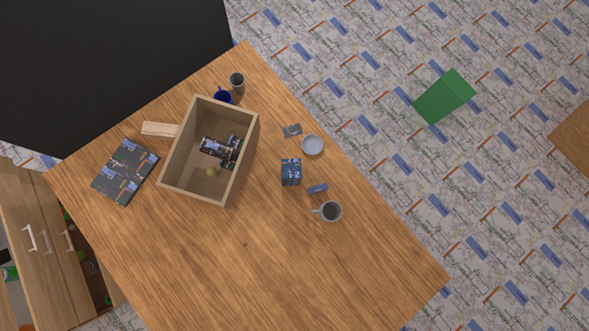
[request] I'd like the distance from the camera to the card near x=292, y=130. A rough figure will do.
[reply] 1.3 m
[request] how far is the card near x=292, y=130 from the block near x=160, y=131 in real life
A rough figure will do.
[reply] 0.6 m
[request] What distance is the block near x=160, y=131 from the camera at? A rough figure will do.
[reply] 1.2 m
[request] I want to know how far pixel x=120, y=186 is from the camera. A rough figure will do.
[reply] 1.2 m
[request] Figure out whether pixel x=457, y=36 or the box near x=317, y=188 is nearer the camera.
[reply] the box near x=317, y=188
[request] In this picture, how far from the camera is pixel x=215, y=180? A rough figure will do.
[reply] 1.2 m
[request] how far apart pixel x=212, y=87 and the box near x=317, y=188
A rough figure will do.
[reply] 0.7 m
